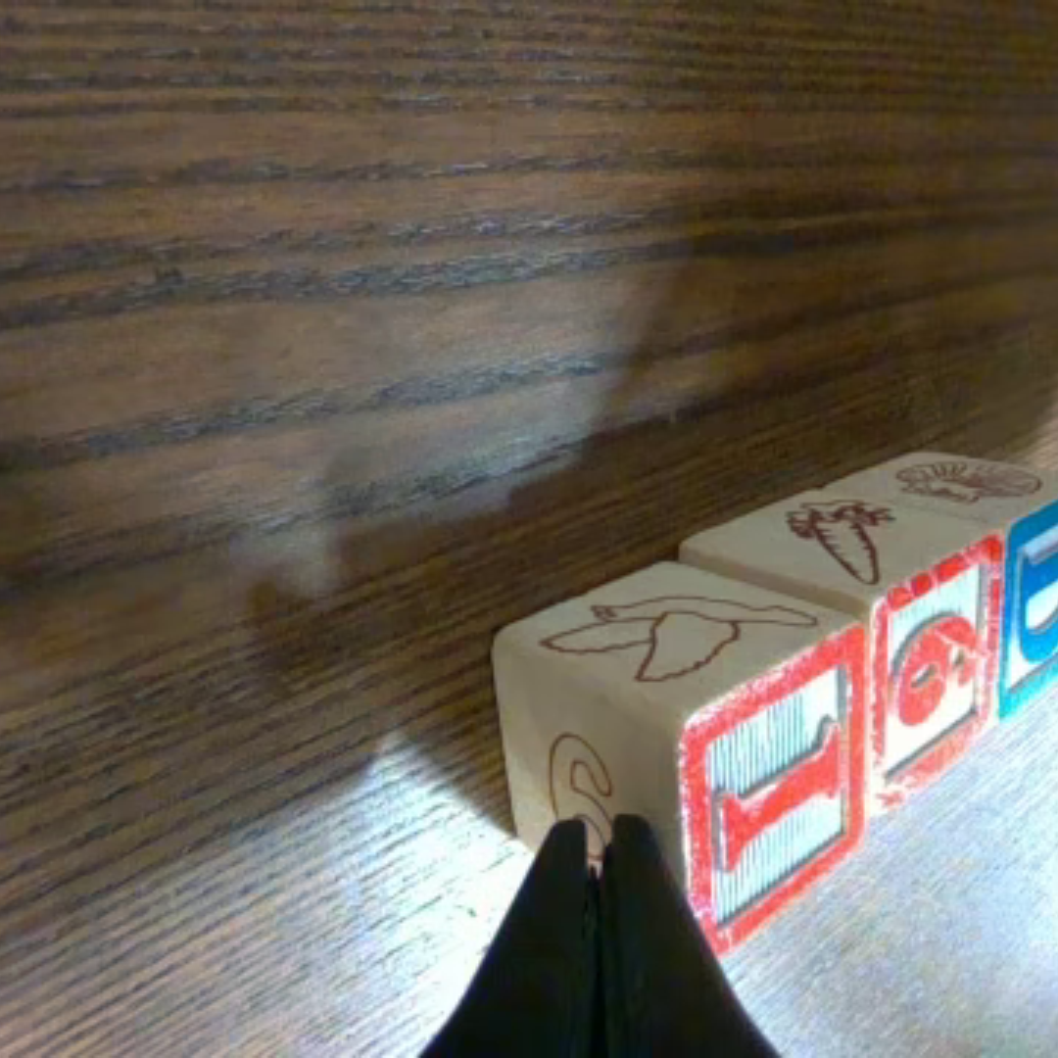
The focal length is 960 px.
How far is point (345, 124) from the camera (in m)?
0.09
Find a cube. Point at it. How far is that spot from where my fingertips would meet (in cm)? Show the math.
Where the fingertips would meet: pixel (599, 868), depth ≈ 9.5 cm
Cube: pixel (680, 686), depth ≈ 9.5 cm
Forward = object depth − fingertip depth = 9.5 − 9.5 = 0.0 cm
Right of the fingertips ≈ 0.8 cm
Down from the fingertips ≈ -1.8 cm
Distance = √(forward² + right² + down²) = √(0.0² + 0.8² + (-1.8)²) = 2.0 cm
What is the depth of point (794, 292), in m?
0.14
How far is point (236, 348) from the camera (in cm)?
8.6
